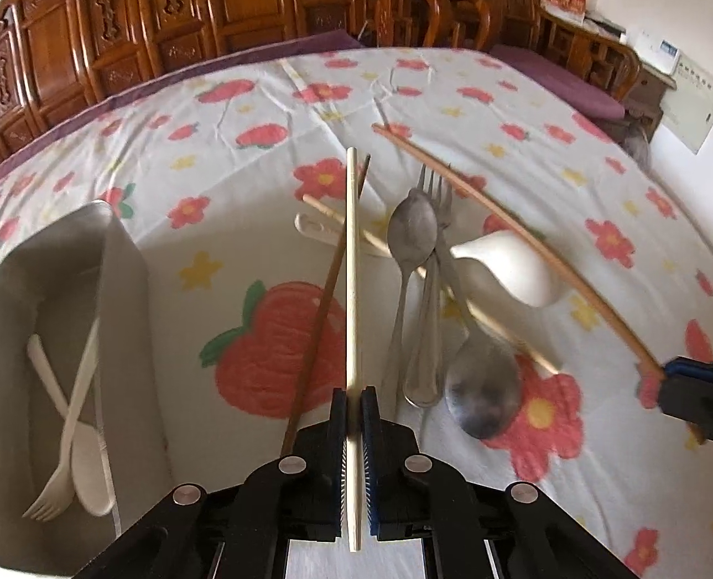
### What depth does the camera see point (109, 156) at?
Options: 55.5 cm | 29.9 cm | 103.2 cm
29.9 cm

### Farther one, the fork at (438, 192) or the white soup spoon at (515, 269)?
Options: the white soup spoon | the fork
the fork

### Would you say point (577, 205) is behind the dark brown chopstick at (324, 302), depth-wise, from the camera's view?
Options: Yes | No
Yes

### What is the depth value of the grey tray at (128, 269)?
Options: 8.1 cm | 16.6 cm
16.6 cm

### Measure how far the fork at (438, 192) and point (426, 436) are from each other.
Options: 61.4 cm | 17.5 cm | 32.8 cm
17.5 cm

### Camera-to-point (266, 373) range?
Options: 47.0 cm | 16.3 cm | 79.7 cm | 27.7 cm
16.3 cm

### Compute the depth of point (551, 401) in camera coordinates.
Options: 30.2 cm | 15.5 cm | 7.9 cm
15.5 cm

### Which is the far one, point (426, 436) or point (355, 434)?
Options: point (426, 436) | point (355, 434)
point (426, 436)

